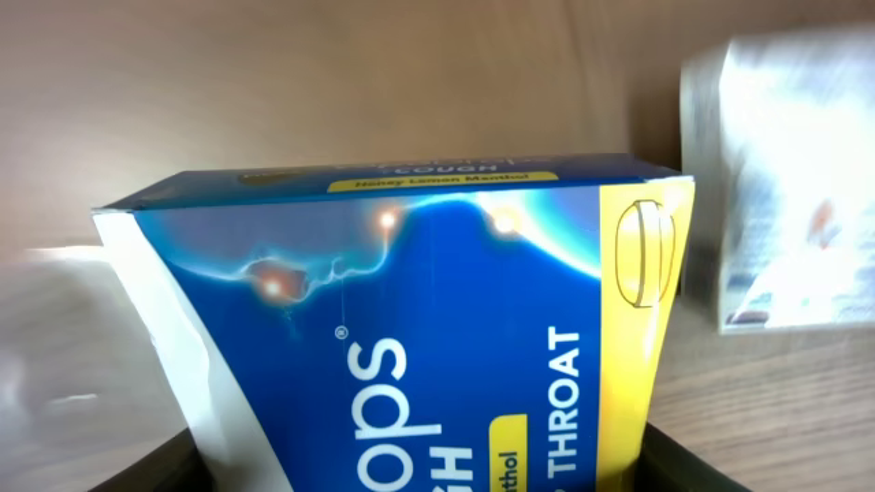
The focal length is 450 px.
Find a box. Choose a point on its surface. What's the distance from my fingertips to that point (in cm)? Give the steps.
Where the fingertips would meet: at (432, 407), depth ≈ 9.5 cm
Box: at (405, 312), depth ≈ 6.1 cm
Ahead = object depth - fingertip depth = 6.1 - 9.5 = -3.4 cm
Right of the fingertips ≈ -0.4 cm
Down from the fingertips ≈ -2.6 cm
Distance = sqrt(ahead^2 + right^2 + down^2) = sqrt((-3.4)^2 + (-0.4)^2 + (-2.6)^2) = 4.3 cm
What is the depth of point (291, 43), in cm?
21.9
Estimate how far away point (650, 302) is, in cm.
6.1
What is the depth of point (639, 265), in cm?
5.9
